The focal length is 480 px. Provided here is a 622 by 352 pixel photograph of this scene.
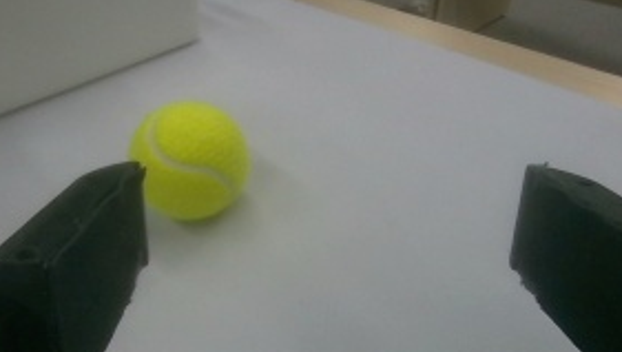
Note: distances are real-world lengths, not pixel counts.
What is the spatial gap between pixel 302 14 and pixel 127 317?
38.3cm

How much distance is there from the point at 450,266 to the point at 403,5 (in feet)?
7.330

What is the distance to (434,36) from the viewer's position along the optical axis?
0.523 metres

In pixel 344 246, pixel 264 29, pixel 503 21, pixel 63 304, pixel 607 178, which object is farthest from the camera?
pixel 503 21

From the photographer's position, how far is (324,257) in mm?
265

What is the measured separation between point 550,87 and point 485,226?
18.4 cm

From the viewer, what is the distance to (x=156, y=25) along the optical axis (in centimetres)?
42.0

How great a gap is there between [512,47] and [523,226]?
0.447 meters

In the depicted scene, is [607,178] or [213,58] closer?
[607,178]

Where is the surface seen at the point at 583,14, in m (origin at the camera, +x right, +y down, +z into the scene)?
(1.198, -0.716, 2.148)

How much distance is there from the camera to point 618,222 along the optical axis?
0.249ft

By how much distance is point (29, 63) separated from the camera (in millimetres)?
356

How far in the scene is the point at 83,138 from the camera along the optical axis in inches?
13.55

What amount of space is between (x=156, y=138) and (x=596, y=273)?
205 millimetres

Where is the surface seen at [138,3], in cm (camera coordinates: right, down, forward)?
(-14.8, -14.8, 39.6)

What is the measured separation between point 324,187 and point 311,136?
55 mm

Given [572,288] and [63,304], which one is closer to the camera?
[63,304]

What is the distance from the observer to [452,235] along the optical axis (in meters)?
0.278

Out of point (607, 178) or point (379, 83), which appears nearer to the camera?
point (607, 178)

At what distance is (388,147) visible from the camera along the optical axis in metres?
0.340

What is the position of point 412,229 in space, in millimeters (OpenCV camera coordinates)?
(58, 30, 282)

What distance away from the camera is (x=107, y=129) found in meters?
0.352

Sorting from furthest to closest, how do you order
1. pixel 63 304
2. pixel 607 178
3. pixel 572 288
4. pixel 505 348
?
pixel 607 178 > pixel 505 348 > pixel 572 288 > pixel 63 304
